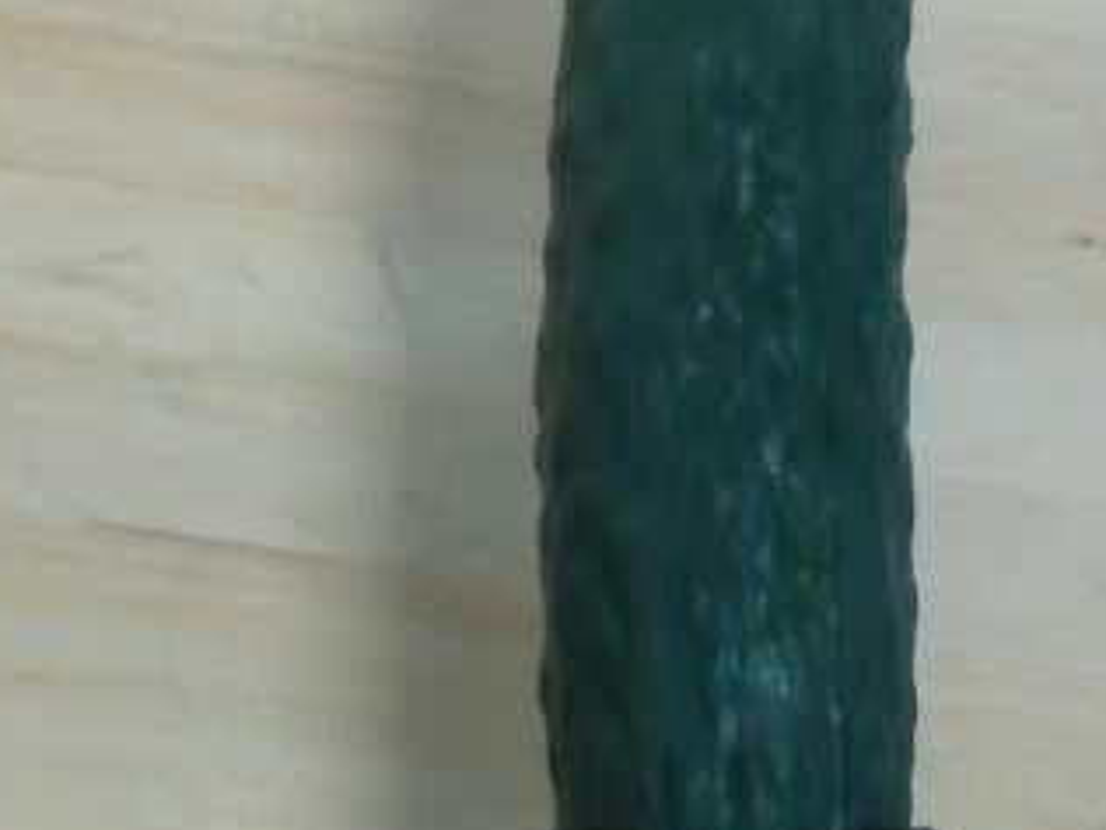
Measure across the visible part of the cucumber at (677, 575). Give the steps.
Actual size ≈ 3.5 cm
Opposite edges: (541, 577), (912, 574)
Apparent size = √((912 - 541)² + (577 - 574)²) = 371 px
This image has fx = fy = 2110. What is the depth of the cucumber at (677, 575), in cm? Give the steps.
Depth = focal length × actual size / apparent size = 2110 × 3.5 / 371 = 19.9 cm
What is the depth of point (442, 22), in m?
0.301
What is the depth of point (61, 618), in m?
0.261
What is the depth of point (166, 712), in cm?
25.8
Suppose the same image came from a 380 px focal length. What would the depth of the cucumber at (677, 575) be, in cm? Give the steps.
Depth = focal length × actual size / apparent size = 380 × 3.5 / 371 = 3.6 cm
